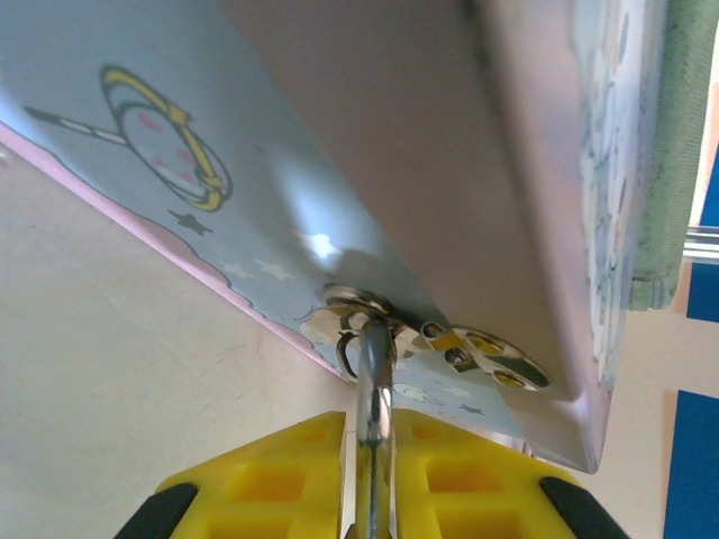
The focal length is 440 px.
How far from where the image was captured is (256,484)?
0.071 m

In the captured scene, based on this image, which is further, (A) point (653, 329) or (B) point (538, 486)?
(A) point (653, 329)

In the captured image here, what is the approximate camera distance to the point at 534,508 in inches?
2.25

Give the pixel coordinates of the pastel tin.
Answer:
(392,168)

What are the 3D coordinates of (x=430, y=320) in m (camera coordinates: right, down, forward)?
(0.013, 0.009, 0.079)

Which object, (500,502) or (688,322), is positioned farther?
(688,322)

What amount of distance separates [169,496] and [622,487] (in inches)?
25.49

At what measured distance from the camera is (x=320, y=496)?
0.061 metres

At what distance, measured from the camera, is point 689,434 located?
0.552 metres

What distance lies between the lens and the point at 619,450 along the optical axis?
568 mm

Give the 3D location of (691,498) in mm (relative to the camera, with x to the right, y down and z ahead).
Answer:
(390, 270, 515)

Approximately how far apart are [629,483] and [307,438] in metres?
0.627

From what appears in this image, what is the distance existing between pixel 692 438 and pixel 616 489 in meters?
0.115

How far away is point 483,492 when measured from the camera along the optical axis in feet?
0.218

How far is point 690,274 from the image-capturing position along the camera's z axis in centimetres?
66.6

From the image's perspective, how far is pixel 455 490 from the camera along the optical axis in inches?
2.80
